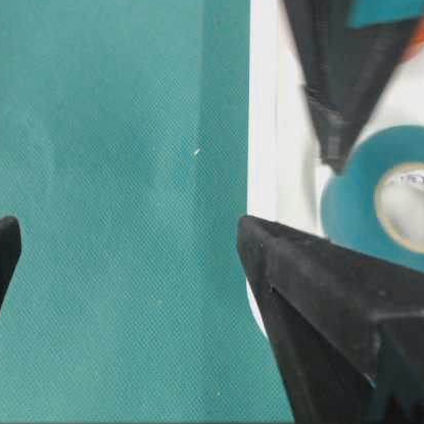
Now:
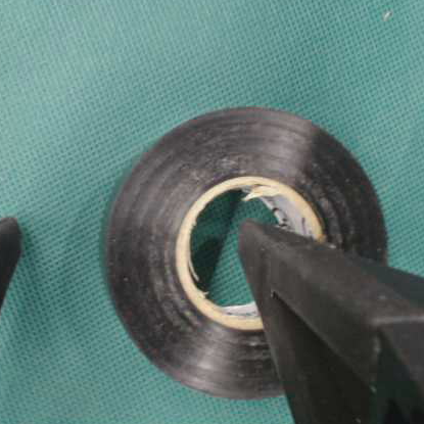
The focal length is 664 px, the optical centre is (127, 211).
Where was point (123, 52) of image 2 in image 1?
out of view
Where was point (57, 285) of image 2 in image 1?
out of view
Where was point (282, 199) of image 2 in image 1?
out of view
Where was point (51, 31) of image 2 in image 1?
out of view
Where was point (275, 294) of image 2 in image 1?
on the gripper
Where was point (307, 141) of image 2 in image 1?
out of view
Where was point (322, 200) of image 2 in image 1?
out of view
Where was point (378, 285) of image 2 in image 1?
on the gripper
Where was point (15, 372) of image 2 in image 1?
out of view
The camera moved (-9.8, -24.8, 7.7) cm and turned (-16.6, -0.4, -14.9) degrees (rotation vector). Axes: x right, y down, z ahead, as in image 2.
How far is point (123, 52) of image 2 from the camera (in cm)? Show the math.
In image 1: out of view, so can't triangulate
Depth by eye ≈ 17.0 cm
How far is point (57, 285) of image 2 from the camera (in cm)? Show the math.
In image 1: out of view, so can't triangulate
Depth by eye ≈ 16.9 cm
